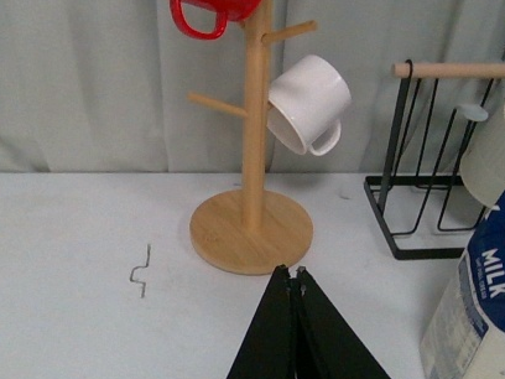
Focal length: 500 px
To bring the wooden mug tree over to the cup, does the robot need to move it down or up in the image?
up
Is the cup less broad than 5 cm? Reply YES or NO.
NO
